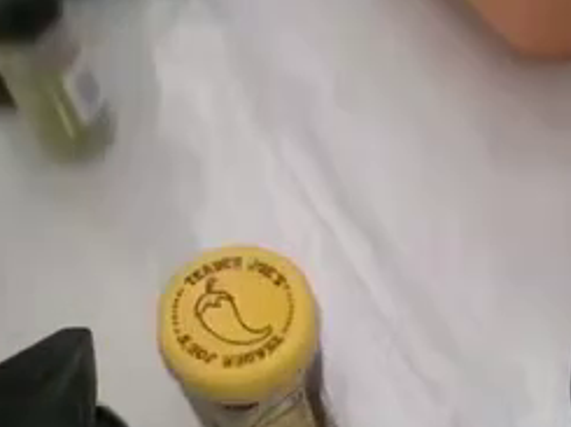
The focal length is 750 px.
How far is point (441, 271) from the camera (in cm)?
34.7
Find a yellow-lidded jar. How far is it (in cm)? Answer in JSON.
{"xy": [241, 313], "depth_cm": 22.3}
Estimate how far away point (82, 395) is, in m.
0.098
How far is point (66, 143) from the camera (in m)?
0.416
